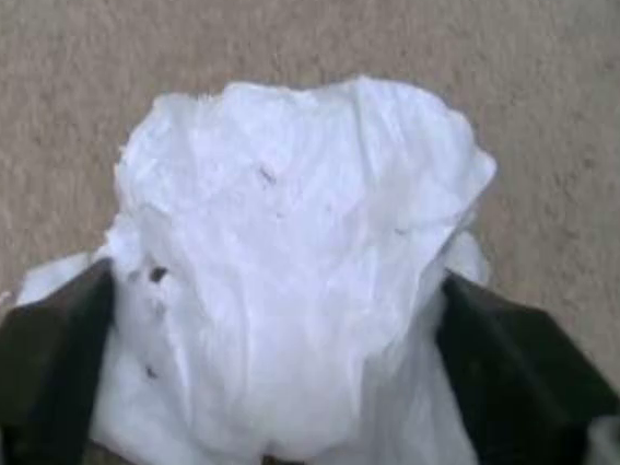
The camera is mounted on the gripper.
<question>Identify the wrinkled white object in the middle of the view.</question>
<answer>It is a crumpled piece of thin, soft white material that looks like a tissue or a plastic bag.</answer>
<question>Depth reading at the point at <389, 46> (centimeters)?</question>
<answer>Approximately 19.5 cm.</answer>
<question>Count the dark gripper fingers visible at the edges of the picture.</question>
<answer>There are two dark gripper fingers visible.</answer>
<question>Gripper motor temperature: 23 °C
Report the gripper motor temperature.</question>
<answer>The gripper motor temperature is 23 °C.</answer>
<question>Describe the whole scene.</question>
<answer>A crumpled, thin white item with a few small dark specks fills the middle of the view. Two dark gripper fingers reach in from the lower left and lower right. Behind it is a plain brownish-grey surface.</answer>
